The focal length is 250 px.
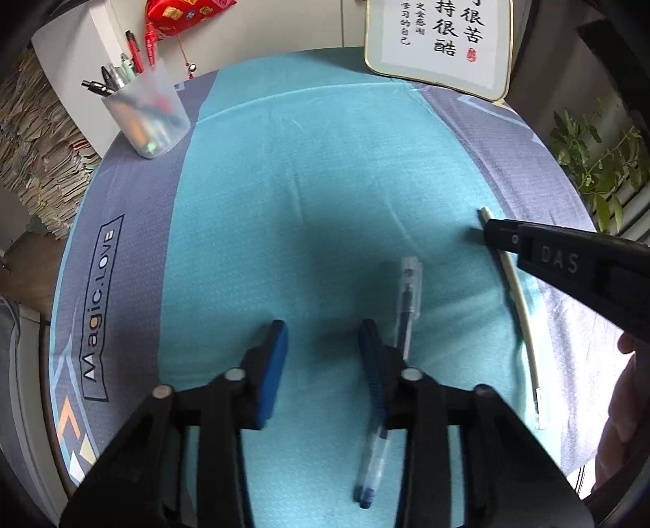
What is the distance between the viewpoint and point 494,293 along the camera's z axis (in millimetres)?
129

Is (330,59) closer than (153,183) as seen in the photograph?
No

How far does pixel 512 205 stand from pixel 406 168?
94 millimetres

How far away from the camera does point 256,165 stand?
182 mm

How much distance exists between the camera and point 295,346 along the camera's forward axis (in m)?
0.126

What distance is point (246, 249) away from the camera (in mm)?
151

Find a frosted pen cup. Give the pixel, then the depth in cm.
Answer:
(148, 118), 16.5 cm

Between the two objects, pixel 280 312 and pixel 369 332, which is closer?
pixel 369 332

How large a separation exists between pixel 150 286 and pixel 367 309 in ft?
0.484

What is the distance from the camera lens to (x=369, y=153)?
0.180m

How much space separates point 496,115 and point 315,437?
0.362 metres

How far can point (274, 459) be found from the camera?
10.0cm

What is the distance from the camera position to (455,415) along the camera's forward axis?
6.4 cm

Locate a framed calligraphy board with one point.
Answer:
(439, 41)

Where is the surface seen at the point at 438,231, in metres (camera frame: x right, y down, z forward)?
(0.072, -0.022, 0.149)

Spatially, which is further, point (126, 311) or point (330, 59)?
point (330, 59)

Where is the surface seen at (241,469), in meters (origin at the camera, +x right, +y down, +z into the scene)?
(-0.022, 0.053, 0.046)

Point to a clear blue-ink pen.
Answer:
(406, 308)

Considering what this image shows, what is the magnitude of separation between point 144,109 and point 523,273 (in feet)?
1.130

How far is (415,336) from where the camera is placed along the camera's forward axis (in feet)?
0.406
